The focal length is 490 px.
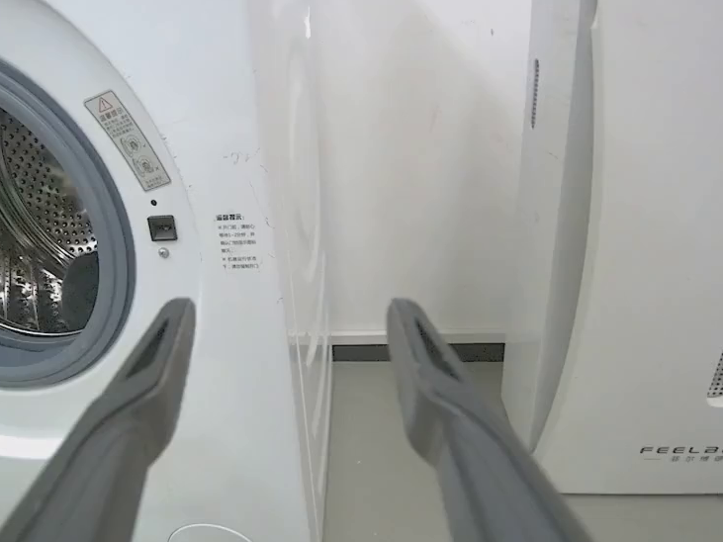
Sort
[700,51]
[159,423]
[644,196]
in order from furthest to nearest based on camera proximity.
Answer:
[644,196]
[700,51]
[159,423]

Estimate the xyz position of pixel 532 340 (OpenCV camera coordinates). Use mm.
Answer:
(226, 95, 699)

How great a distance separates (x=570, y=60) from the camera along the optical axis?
20.86 inches

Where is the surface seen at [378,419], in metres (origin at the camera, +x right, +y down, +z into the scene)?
(0.029, 0.270, 0.894)

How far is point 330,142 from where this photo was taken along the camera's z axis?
2.826 feet

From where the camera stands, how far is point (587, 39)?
1.663 ft

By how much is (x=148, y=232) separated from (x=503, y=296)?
73.9cm

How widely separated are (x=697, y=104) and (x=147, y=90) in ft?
1.587

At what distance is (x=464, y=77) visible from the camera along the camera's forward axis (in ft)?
2.698

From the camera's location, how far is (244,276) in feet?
1.282

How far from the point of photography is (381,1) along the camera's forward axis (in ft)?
2.547

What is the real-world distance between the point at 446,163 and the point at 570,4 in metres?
0.375

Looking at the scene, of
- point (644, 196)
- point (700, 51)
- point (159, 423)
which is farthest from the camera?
point (644, 196)

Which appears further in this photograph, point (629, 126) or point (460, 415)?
point (629, 126)

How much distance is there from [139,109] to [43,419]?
14.24 inches

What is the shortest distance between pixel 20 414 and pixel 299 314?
33.1cm

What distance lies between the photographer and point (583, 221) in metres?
0.581

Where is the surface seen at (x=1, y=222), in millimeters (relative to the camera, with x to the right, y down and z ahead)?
(-577, -81, 706)

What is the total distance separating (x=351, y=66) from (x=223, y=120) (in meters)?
0.528

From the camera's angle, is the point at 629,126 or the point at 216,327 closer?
the point at 216,327

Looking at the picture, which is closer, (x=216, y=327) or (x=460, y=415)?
(x=460, y=415)

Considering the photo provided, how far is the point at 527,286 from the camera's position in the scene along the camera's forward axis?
0.715m

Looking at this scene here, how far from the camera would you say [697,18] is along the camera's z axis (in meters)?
0.465
